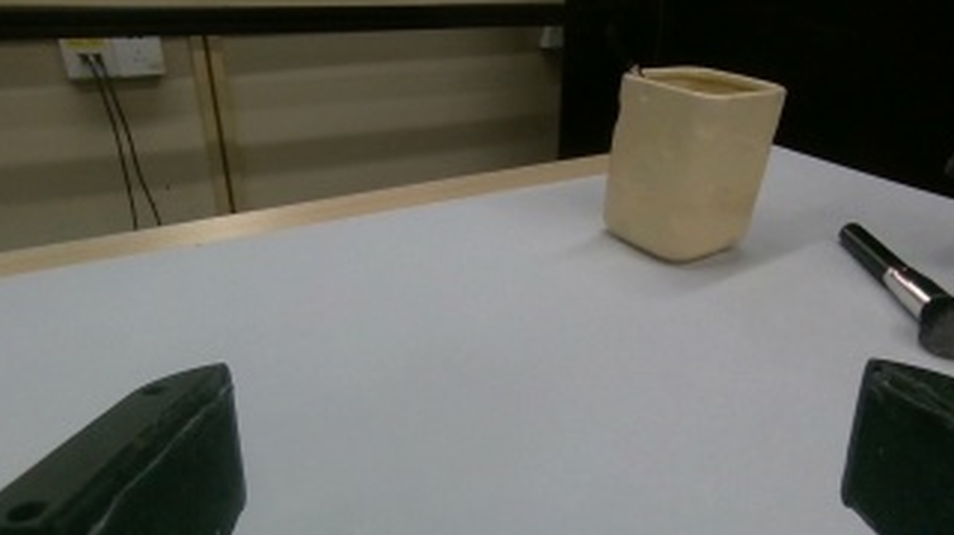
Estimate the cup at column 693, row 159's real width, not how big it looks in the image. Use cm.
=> 9.7 cm.
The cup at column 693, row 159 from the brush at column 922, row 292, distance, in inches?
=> 6.1 in.
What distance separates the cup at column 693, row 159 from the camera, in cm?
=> 38.6 cm.
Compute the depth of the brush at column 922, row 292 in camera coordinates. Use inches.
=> 14.8 in.
